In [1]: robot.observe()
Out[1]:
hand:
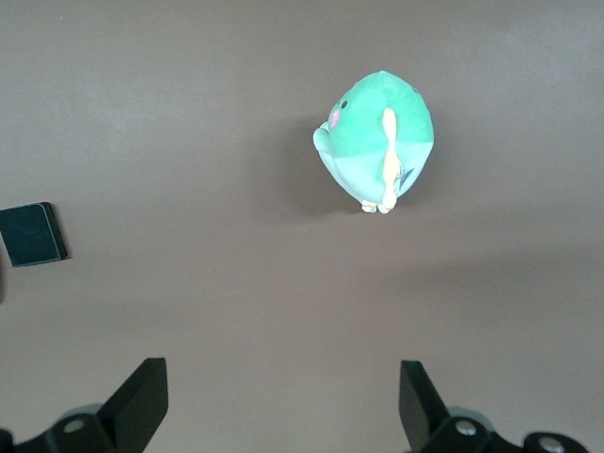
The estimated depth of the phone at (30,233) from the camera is 0.564 meters.
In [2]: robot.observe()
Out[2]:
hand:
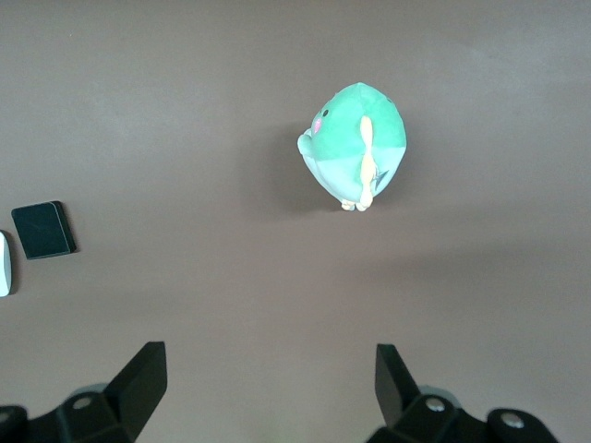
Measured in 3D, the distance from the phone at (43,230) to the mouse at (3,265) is 0.092 meters.
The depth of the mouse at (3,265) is 0.562 meters.
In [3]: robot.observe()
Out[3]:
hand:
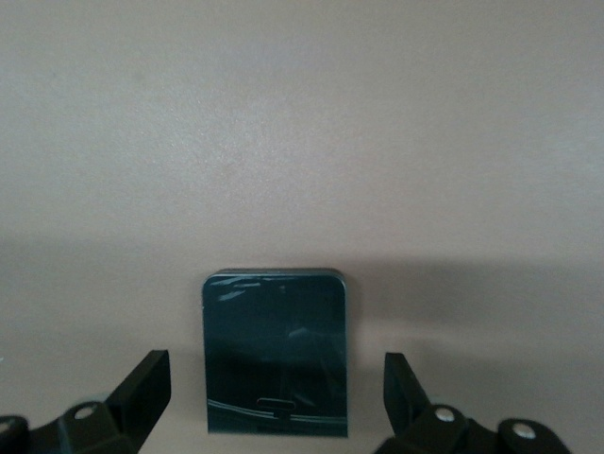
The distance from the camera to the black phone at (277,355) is 0.179 meters.
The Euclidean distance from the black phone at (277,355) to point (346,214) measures 0.078 meters.
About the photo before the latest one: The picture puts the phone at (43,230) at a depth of 0.552 meters.
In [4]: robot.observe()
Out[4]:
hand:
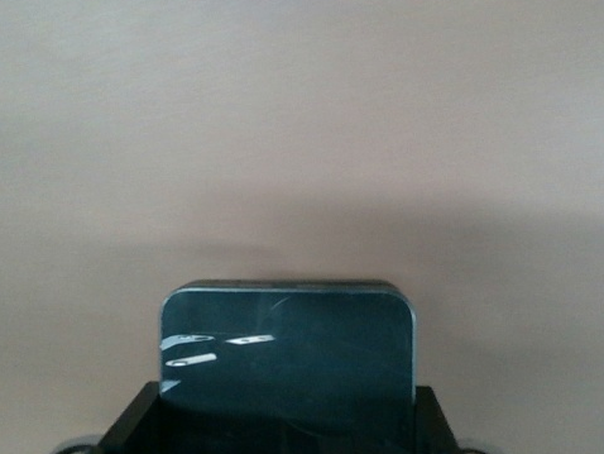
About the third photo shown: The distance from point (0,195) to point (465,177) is 0.251 meters.
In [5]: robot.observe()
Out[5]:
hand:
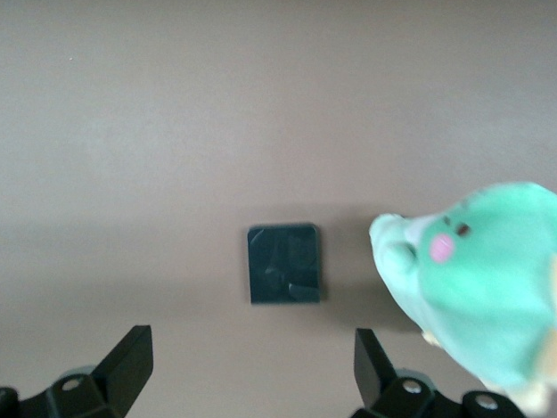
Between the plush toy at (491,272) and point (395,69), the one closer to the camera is the plush toy at (491,272).
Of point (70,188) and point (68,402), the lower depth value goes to point (68,402).
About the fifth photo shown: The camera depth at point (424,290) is 0.226 meters.
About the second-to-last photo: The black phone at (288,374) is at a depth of 0.137 meters.
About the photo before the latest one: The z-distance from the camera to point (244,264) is 0.210 meters.
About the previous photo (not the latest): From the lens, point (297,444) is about 0.138 meters away.
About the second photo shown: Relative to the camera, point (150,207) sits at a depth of 0.560 meters.
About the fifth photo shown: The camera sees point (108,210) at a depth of 0.377 meters.
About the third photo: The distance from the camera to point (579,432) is 0.183 meters.
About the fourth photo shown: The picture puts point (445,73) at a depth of 0.193 meters.
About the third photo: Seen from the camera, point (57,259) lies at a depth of 0.201 meters.
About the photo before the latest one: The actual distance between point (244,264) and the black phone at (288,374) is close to 0.079 meters.
